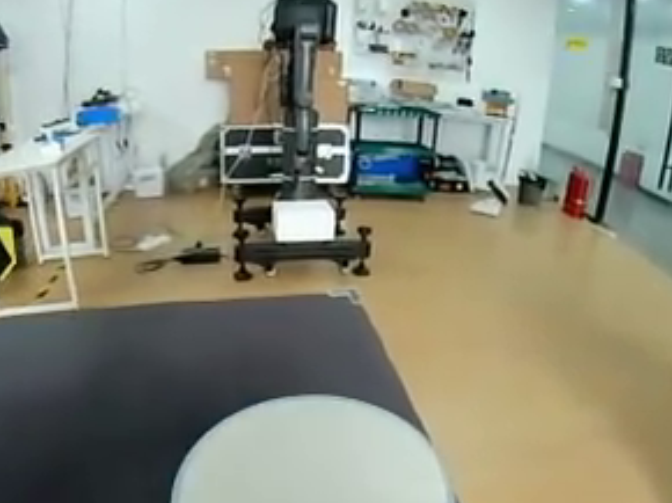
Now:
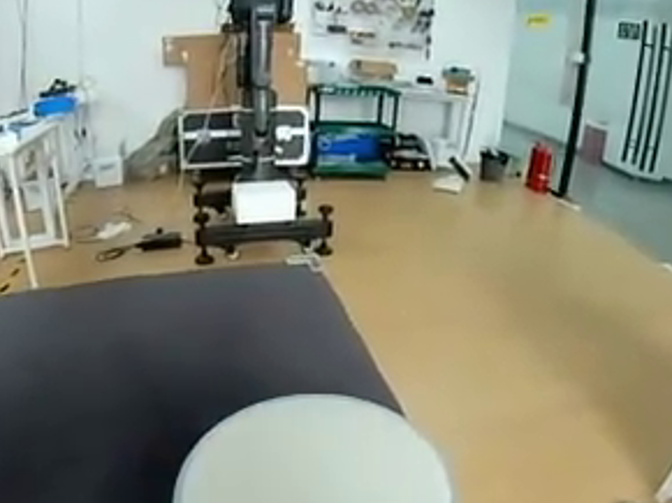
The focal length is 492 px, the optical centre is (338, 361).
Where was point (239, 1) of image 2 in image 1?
[283, 20]
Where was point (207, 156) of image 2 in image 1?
[248, 172]
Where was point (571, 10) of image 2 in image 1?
[609, 33]
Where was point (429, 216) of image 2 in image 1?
[467, 239]
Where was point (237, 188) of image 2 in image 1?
[277, 206]
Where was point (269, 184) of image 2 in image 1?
[309, 202]
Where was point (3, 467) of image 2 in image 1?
[54, 482]
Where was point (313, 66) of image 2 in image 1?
[355, 85]
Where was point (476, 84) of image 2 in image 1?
[515, 107]
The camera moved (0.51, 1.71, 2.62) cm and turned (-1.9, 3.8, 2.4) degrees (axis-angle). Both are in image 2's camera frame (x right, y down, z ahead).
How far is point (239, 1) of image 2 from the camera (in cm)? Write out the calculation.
Match in image 1: (283, 20)
Lens distortion: too large to triangulate
Depth ~ 179.6 cm
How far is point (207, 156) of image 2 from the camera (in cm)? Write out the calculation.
Match in image 1: (248, 172)
Lens distortion: too large to triangulate
Depth ~ 313.1 cm
